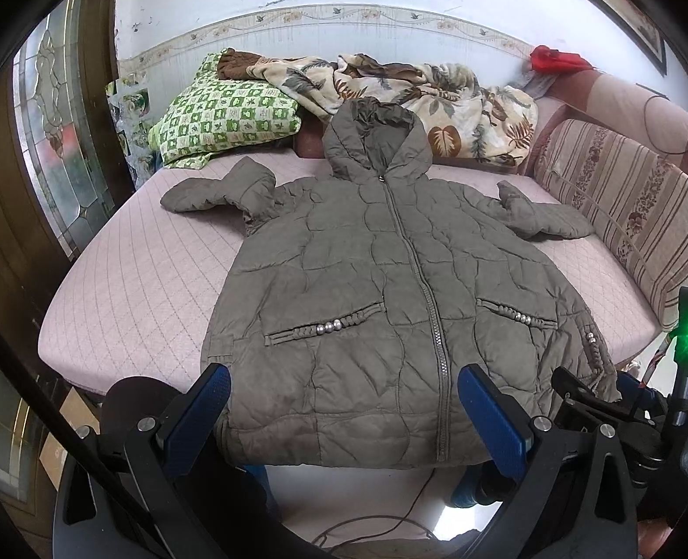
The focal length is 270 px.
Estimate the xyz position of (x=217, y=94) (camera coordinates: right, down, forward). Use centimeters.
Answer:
(-39.1, -57.8, 62.5)

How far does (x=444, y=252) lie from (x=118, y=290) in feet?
1.847

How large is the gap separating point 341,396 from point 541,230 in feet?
1.586

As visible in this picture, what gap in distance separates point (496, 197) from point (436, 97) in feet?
1.336

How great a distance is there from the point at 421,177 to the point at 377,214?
0.739 ft

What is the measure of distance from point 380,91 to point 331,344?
2.638 feet

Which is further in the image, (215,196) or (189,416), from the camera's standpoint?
(215,196)

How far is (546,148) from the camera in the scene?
69.0cm

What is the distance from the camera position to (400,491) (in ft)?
1.561

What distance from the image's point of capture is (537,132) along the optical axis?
68.8 cm

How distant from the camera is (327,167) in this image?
724mm

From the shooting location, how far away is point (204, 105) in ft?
2.062

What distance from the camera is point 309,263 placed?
1.199 feet

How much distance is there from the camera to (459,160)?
75.7 cm

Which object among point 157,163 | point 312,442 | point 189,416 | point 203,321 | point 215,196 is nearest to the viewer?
point 189,416

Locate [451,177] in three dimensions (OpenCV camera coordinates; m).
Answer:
(0.310, -0.297, 0.696)

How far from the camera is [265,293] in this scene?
0.327 m

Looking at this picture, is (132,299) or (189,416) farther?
(132,299)

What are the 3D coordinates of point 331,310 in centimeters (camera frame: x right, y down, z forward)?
(-1.4, 3.5, 30.5)

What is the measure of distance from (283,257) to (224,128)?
57.1cm

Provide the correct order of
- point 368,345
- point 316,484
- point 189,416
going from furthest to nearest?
1. point 316,484
2. point 368,345
3. point 189,416

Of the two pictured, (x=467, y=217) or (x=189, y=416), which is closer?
(x=189, y=416)

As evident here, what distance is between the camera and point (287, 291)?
32.8cm
